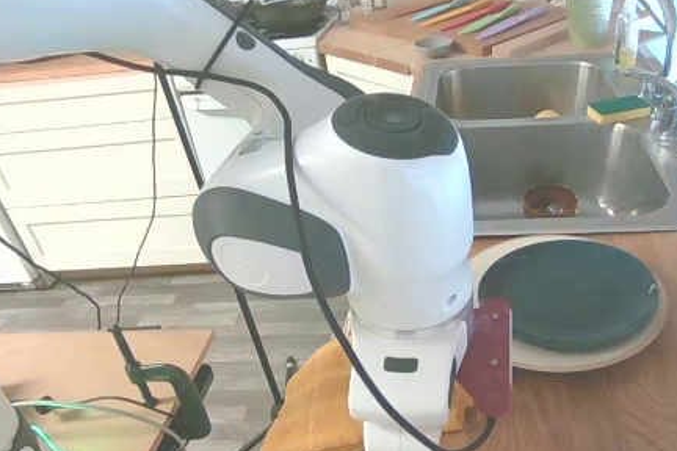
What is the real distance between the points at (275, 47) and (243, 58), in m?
0.028
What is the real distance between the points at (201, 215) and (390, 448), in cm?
18.9
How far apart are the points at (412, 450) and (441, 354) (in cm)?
6.3
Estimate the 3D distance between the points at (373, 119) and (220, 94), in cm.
17.1
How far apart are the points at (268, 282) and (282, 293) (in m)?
0.011
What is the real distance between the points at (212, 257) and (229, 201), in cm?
4.5
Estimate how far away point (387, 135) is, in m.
0.325
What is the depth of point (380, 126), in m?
0.331
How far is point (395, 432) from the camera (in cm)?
38.8
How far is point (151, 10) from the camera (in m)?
0.396
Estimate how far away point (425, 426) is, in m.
0.388
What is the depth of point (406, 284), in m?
0.364
